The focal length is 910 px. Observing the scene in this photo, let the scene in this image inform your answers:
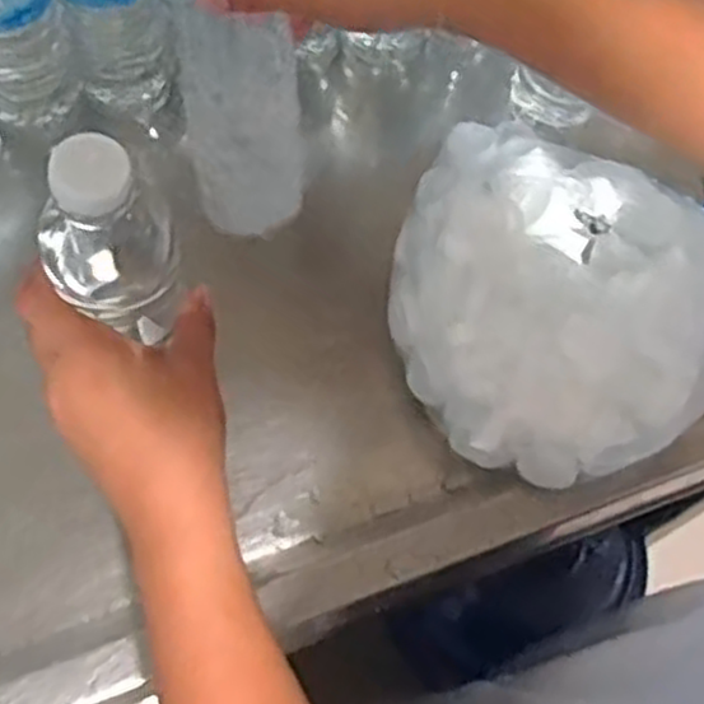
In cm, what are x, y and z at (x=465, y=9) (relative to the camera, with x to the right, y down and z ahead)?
(5.1, -15.5, 40.3)

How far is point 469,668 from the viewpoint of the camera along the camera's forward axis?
42.57 inches

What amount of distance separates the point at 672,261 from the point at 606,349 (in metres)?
0.075

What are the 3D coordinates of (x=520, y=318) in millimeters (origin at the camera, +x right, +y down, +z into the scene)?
(87, -18, 476)

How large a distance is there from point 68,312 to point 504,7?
0.234 m

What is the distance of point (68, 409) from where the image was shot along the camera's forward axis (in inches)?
15.49

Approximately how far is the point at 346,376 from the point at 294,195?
0.366ft

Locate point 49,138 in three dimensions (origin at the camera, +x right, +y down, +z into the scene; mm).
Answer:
(-202, -143, 594)

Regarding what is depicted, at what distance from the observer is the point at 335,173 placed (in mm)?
629

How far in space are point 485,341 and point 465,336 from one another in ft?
0.036

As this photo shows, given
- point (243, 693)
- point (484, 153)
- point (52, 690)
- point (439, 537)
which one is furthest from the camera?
point (484, 153)

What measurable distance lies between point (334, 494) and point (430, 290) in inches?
4.87

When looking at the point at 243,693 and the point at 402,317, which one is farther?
the point at 402,317

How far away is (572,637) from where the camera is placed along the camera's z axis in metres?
1.050

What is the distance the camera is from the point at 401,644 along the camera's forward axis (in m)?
1.122

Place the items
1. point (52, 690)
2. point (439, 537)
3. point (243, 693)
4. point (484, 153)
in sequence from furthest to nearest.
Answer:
point (484, 153) > point (439, 537) > point (52, 690) > point (243, 693)

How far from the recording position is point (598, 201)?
0.533 metres

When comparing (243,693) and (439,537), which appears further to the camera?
(439,537)

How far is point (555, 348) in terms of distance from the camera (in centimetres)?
47.1

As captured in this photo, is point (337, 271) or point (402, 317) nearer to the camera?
point (402, 317)

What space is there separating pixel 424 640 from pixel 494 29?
837 mm

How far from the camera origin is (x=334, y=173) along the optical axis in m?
0.629

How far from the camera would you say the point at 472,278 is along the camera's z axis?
1.574 feet
